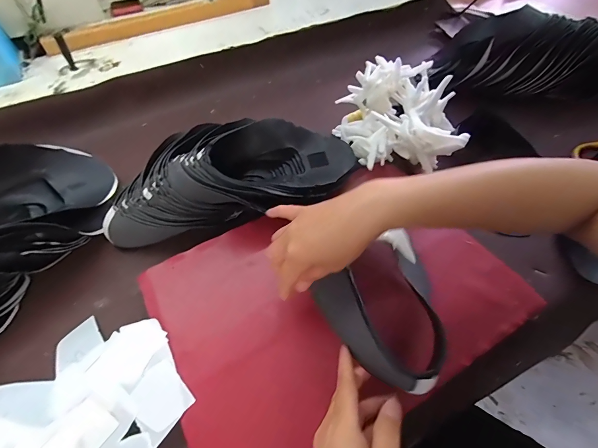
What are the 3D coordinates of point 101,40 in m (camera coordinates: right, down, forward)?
(-0.447, -0.415, 0.709)

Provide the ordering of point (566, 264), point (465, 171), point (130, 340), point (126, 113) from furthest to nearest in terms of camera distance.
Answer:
1. point (126, 113)
2. point (566, 264)
3. point (130, 340)
4. point (465, 171)

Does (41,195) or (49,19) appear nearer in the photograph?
(41,195)

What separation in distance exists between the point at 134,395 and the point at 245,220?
255 millimetres

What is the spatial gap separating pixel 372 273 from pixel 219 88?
54.4 cm

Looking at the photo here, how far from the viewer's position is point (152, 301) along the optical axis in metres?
0.391

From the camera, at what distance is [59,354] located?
374mm

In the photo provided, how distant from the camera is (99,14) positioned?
0.712m

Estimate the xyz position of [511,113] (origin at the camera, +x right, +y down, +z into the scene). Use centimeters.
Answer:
(42.8, -22.3, 63.0)

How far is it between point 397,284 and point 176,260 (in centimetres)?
28.6

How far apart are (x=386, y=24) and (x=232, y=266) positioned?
0.813 meters

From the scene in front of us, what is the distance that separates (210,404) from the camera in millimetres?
326

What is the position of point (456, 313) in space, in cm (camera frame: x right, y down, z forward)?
(18.8, 10.8, 37.4)

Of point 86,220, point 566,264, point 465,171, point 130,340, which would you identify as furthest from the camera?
point 86,220

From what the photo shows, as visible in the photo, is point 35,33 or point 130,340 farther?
point 35,33

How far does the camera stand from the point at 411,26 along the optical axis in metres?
0.843

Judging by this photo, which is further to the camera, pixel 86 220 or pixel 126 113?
pixel 126 113

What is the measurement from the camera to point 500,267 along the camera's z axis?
0.403 m

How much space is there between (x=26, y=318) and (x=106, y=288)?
0.319ft

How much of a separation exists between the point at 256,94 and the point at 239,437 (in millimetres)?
663

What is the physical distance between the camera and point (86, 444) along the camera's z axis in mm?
315

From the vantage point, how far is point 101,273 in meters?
0.443

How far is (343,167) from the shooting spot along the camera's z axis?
487 millimetres
